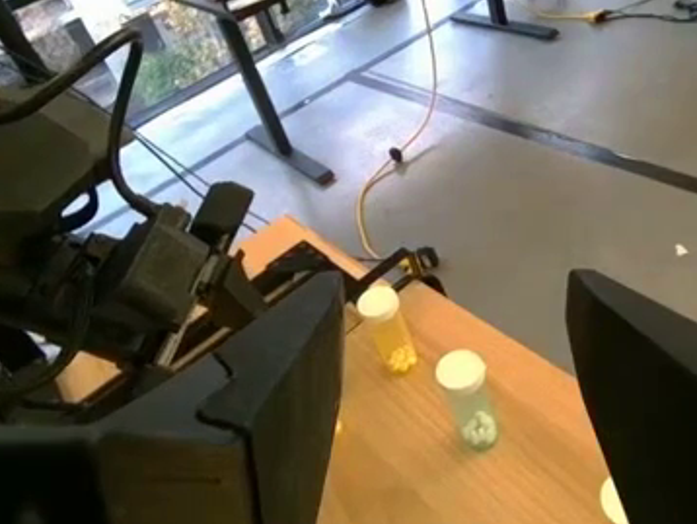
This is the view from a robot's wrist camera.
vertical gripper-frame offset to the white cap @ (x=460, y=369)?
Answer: 159 mm down
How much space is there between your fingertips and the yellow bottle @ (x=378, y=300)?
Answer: About 306 mm
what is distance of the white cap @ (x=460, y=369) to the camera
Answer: About 346 mm
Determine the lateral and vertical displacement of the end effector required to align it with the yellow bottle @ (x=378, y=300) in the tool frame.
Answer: 29 mm left and 157 mm down
